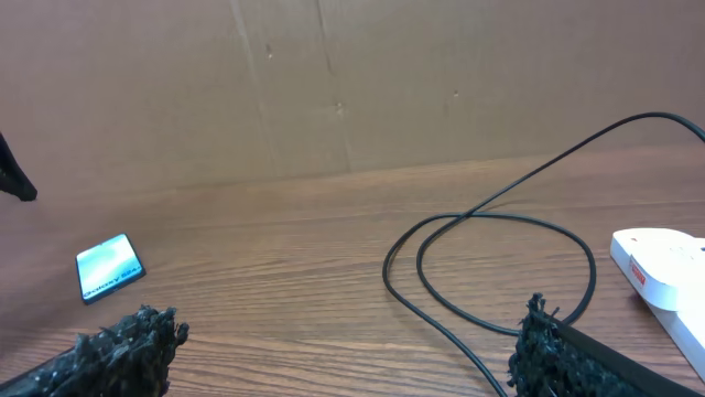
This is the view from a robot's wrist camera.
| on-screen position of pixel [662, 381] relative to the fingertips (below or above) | below |
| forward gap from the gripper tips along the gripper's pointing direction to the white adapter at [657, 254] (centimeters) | 15.7 |
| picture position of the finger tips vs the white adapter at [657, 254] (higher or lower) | lower |
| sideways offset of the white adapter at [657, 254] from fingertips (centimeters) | right: 23.3 |
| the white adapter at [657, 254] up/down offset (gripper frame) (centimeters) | down: 8.0 |
